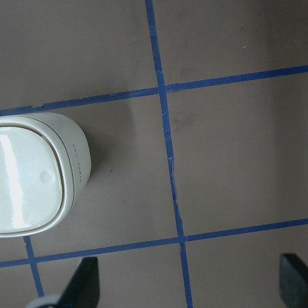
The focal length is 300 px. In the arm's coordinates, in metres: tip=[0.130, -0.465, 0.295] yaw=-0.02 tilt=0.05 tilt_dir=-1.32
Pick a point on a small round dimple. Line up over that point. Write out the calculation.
Small round dimple: pixel (48, 175)
Where the gripper would land: (170, 163)
Offset right in the picture ≈ -0.132 m
Offset up in the picture ≈ 0.016 m (measured in the arm's xy plane; from this camera angle, the point appears below the landing spot)
Picture right, in the arm's axes = (cos(yaw), sin(yaw)) = (cos(-0.02), sin(-0.02)) = (1.000, -0.020)
Picture up, in the arm's axes = (-sin(yaw), cos(yaw)) = (0.020, 1.000)
Move = offset right × picture right + offset up × picture up = -0.132 × (1.000, -0.020) + 0.016 × (0.020, 1.000) = (-0.132, 0.019) m
New position = tip + move = (0.130, -0.465) + (-0.132, 0.019) = (-0.002, -0.446) m
Distance to move = √((-0.132)² + 0.019²) = 0.133 m
Already lined up (within 0.02 m)? 0.133 ≥ 0.02, so no
